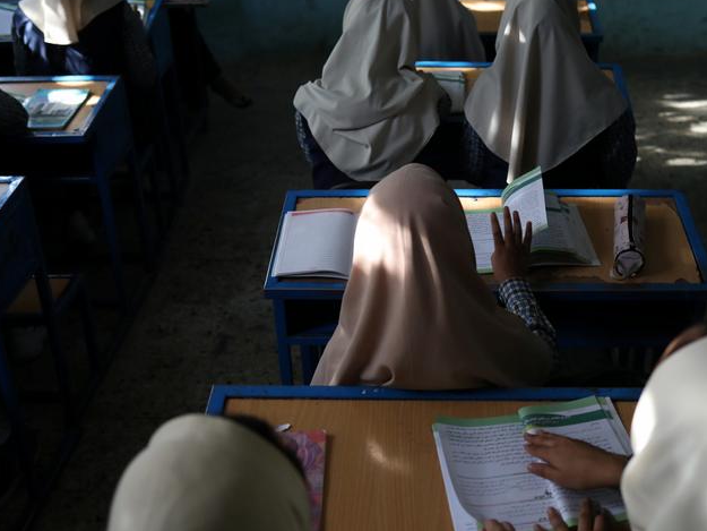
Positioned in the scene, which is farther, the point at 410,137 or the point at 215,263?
the point at 215,263

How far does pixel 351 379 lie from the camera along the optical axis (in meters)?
1.94

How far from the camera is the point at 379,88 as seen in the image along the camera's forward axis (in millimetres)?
3079

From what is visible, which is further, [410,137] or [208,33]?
[208,33]

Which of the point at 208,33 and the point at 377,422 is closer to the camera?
the point at 377,422

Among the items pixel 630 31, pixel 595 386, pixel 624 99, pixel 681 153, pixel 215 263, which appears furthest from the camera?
pixel 630 31

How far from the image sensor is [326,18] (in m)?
6.22

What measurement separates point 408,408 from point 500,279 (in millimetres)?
541

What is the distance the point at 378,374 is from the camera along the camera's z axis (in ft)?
6.23

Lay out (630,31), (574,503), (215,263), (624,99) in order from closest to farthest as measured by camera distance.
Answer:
(574,503), (624,99), (215,263), (630,31)

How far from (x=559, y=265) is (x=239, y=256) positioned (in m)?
1.97

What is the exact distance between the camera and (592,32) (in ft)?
13.3

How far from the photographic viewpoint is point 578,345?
246 cm

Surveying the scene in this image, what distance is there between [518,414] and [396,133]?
151 centimetres

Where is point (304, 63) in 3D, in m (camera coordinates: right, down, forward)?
(-0.32, -1.33, 6.15)

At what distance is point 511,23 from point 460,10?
3.45 feet

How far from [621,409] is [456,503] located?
43 centimetres

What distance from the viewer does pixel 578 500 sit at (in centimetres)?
163

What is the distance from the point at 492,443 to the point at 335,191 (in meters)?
1.19

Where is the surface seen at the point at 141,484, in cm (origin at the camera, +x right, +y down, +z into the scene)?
(-21, 22, 95)

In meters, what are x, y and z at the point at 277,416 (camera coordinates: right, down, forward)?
(-0.15, 0.31, 1.89)

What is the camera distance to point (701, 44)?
6065mm

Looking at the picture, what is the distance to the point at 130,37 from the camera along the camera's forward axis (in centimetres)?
382
